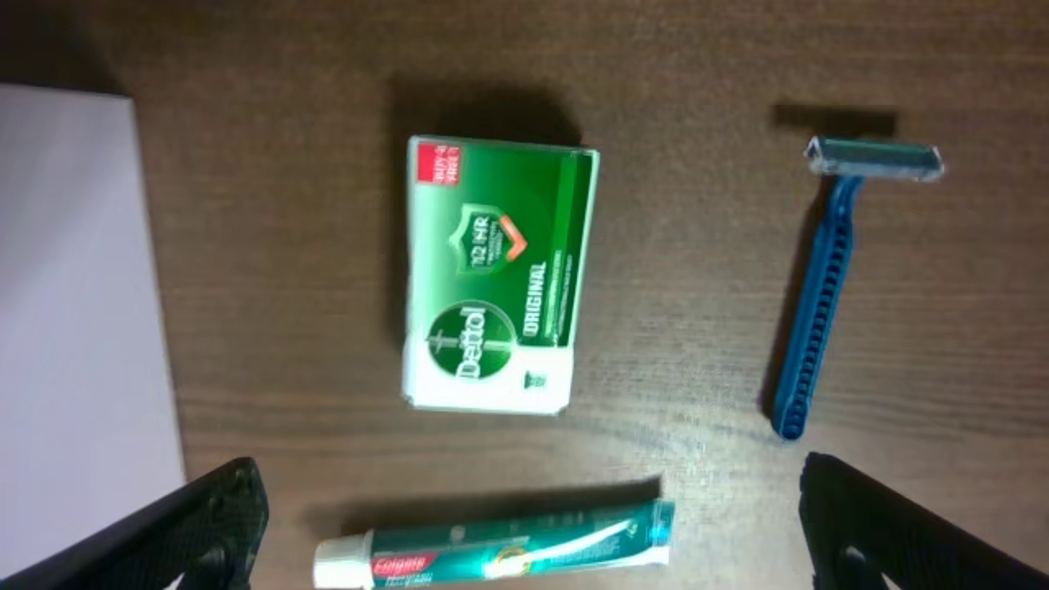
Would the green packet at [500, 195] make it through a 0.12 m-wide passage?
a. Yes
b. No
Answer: a
